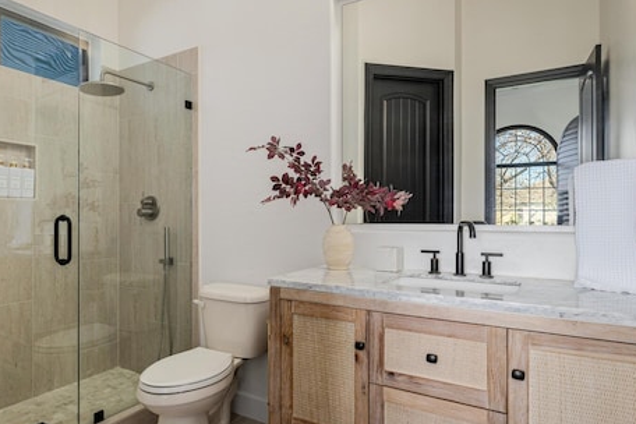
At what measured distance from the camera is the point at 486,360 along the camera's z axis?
3.99 ft

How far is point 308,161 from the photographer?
2.06m

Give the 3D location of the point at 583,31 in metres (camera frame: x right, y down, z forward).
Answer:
(0.96, -0.66, 1.61)

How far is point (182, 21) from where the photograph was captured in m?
2.51

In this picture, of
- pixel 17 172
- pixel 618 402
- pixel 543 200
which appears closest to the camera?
pixel 618 402

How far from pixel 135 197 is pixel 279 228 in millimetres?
1001

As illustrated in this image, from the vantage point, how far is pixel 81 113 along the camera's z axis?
2.29m

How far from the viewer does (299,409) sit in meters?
1.50

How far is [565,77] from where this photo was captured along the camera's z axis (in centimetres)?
163

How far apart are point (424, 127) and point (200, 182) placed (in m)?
1.33

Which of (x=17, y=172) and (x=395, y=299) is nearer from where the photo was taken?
(x=395, y=299)

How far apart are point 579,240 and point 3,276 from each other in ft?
8.88

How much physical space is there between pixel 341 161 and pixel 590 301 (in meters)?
1.15

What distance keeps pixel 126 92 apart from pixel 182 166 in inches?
22.4

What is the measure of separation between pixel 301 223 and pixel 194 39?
1362 mm

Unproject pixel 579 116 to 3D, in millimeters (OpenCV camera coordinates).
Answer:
(952, -350, 1612)

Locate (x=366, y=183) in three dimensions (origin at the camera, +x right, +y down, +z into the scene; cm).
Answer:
(22, -14, 198)

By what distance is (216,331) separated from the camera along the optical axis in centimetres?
205

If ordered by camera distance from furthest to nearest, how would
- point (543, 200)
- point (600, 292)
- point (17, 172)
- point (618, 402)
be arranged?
point (17, 172) > point (543, 200) > point (600, 292) > point (618, 402)

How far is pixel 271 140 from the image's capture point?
2.05 m

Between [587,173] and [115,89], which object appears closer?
[587,173]

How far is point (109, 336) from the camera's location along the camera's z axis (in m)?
2.37
